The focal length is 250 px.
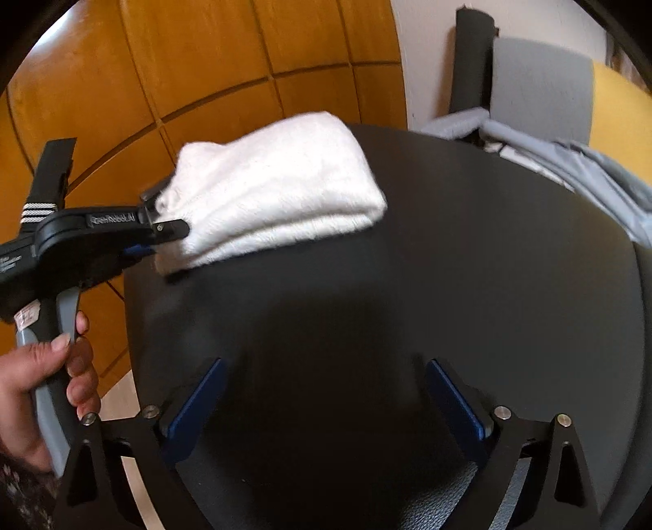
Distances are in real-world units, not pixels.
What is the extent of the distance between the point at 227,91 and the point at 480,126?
777 mm

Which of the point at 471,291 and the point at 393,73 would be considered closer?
the point at 471,291

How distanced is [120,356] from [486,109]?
5.288 ft

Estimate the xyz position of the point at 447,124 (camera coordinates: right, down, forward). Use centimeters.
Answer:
(32.6, -42.6, 51.2)

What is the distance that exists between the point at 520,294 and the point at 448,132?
0.555 m

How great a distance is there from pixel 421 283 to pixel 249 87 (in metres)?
0.755

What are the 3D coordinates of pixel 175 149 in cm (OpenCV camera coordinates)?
(-41.0, -36.8, 52.0)

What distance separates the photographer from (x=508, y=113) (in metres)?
0.510

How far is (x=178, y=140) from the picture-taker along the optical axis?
20.17 inches

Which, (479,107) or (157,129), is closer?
(157,129)

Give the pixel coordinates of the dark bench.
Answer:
(448, 285)

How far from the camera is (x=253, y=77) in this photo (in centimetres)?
53.9

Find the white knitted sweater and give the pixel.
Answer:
(273, 184)

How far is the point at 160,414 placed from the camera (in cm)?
6.5

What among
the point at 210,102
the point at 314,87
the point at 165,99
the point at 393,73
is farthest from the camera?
the point at 393,73

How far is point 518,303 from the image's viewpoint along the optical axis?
0.157m

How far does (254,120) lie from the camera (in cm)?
63.6

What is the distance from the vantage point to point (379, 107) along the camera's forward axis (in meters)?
0.953

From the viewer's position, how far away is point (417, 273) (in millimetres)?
191
